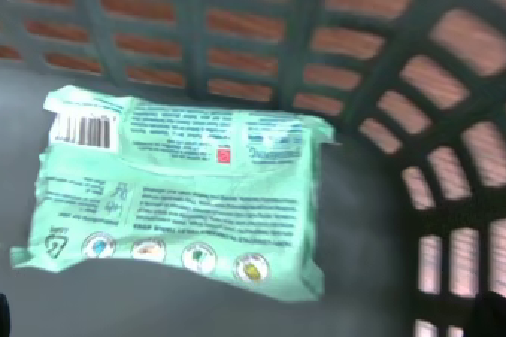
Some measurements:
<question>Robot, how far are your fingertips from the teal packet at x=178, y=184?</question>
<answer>My estimate: 9.8 centimeters.</answer>
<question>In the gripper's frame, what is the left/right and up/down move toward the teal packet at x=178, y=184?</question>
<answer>Go 2.0 centimeters to the left and 2.6 centimeters down.</answer>
